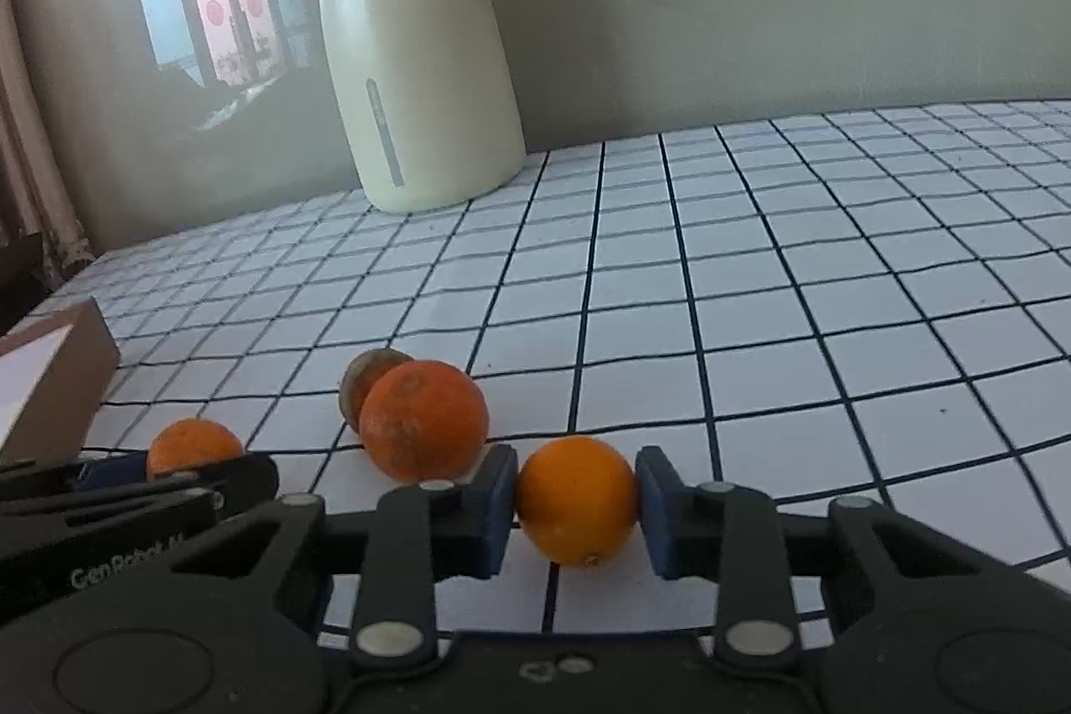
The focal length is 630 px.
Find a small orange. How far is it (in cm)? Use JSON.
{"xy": [575, 490], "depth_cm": 12.6}
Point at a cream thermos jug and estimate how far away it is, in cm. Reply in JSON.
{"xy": [421, 76], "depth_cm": 39.9}
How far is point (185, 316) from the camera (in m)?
0.377
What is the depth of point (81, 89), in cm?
54.2
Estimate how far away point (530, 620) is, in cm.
15.0
